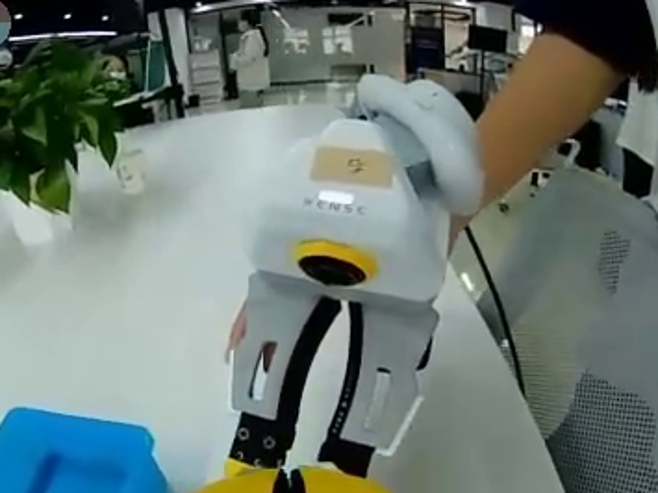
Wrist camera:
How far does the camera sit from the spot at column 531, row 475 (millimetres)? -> I'd say 204 millimeters.
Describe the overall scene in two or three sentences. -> A person's arm reaches over a white table, holding a pale handheld device with a yellow-ringed lens on its front. A leafy green plant stands on the left and a blue object sits in the lower left corner. Behind the table is an office-like room with people in the background.
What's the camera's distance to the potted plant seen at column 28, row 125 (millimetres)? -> I'd estimate 393 millimeters.
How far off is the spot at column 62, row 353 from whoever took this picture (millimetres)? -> Approximately 311 millimeters.
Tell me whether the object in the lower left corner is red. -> No, the object in the lower left corner is blue.
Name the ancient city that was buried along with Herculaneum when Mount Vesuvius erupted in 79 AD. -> The city was Pompeii.
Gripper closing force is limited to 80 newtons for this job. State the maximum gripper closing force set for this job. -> The maximum gripper closing force is 80 newtons.
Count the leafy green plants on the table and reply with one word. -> One
